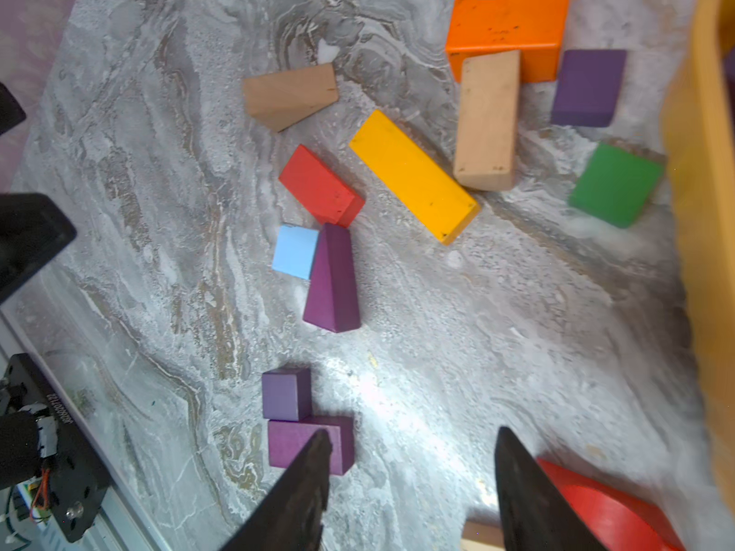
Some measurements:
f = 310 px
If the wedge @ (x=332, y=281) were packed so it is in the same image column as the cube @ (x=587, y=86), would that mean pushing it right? yes
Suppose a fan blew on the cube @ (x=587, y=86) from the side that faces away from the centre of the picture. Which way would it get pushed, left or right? left
